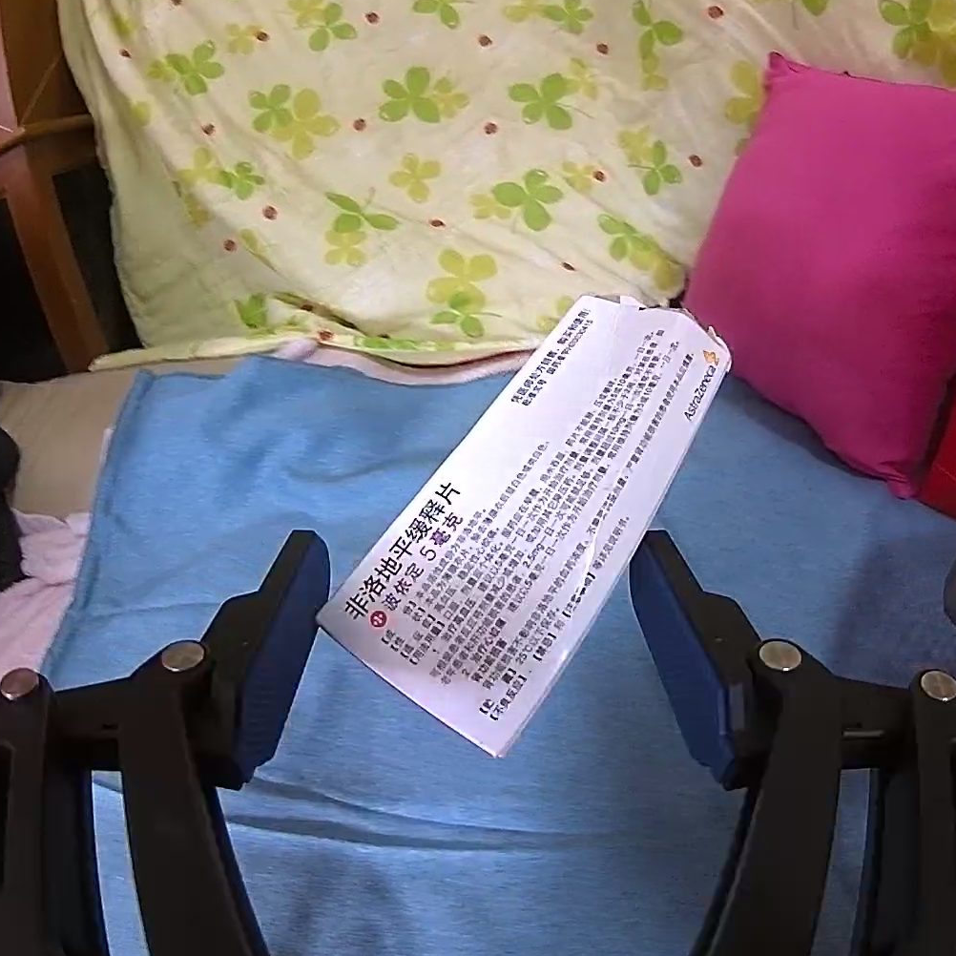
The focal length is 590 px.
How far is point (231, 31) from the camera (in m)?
0.721
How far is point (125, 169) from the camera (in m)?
0.782
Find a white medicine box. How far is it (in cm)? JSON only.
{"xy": [524, 529], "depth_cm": 10.8}
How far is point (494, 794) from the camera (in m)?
0.267
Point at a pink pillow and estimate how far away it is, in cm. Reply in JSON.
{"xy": [848, 280], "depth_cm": 40.1}
